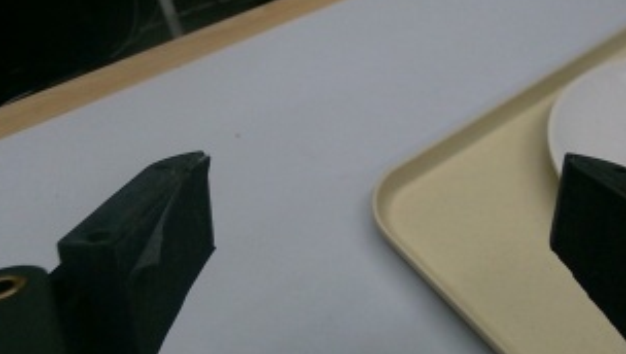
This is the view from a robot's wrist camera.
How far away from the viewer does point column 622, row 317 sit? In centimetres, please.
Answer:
~7.8cm
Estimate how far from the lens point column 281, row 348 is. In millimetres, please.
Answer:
~205mm
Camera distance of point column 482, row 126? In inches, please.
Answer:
~10.7in
